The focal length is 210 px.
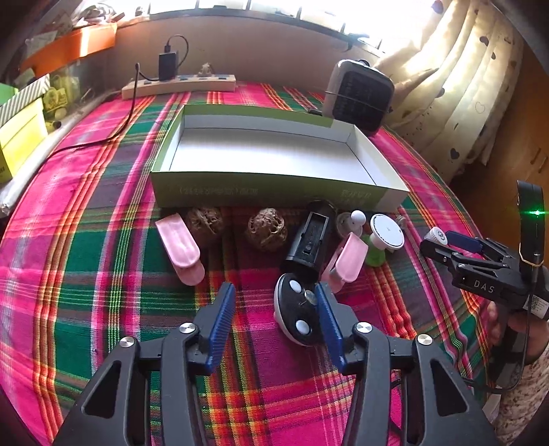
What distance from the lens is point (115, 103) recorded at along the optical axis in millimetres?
281

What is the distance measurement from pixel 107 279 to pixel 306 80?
651 millimetres

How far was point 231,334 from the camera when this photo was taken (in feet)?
0.367

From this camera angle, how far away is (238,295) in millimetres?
128

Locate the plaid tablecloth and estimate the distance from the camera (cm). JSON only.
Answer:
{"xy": [103, 240], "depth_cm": 12.4}

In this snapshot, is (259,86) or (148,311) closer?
(148,311)

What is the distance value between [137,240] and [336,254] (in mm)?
149

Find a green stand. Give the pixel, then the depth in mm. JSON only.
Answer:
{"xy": [386, 237], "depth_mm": 143}

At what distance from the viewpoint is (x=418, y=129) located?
59.3 centimetres

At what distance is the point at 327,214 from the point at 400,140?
0.452 meters

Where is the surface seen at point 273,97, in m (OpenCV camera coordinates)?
(-0.002, -0.288, 0.385)

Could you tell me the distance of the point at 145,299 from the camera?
11.1cm

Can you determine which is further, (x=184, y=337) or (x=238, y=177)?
(x=238, y=177)

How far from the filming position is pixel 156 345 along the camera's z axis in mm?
67

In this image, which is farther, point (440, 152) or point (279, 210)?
point (440, 152)

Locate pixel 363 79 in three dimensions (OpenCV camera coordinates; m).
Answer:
(0.146, -0.254, 0.257)

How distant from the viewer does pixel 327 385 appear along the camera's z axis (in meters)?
0.101

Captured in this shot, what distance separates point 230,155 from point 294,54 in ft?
1.580

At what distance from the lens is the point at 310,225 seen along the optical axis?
0.147 meters

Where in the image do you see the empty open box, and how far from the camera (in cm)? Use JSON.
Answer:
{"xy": [275, 154], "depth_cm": 22.8}
